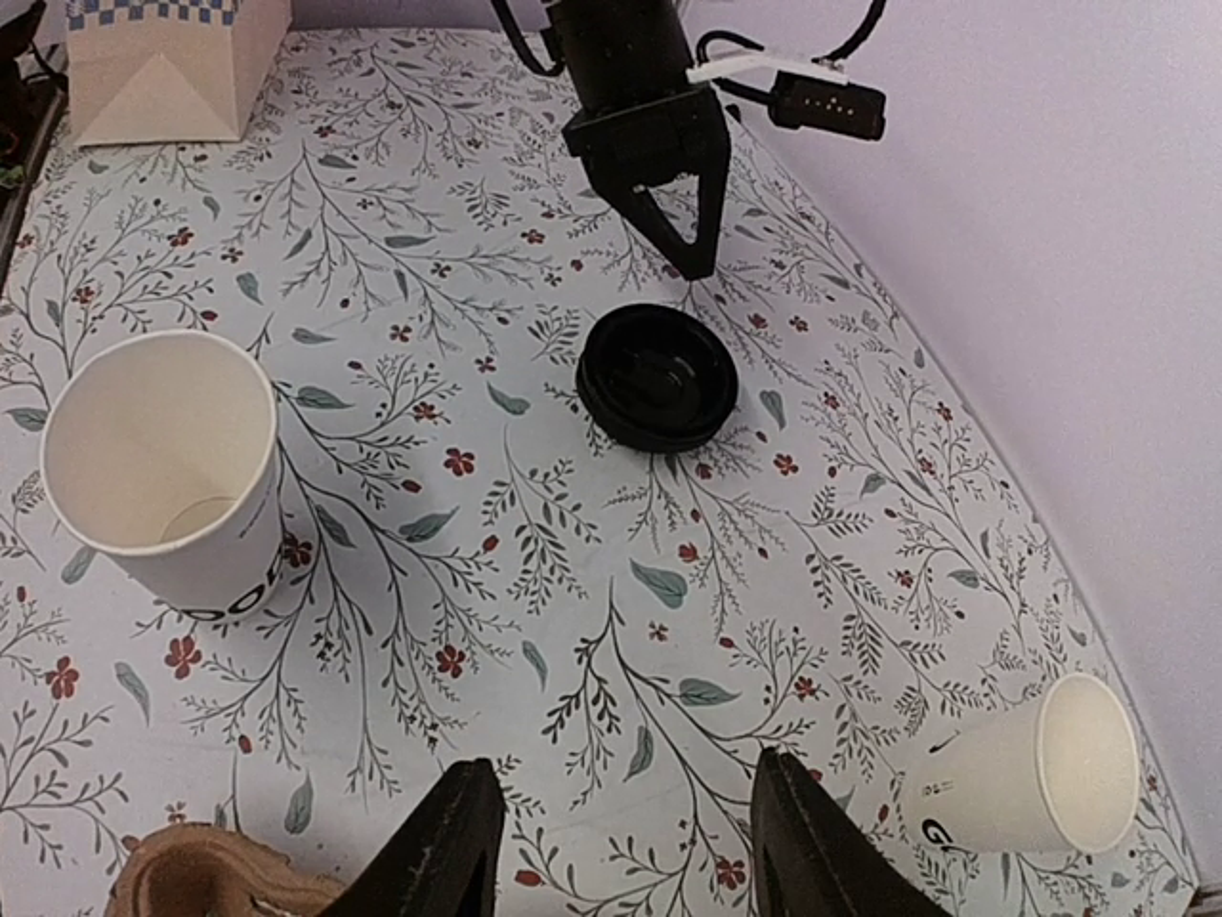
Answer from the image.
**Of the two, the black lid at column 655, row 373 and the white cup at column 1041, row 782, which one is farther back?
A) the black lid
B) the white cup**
A) the black lid

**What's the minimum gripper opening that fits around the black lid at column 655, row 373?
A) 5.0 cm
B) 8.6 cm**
B) 8.6 cm

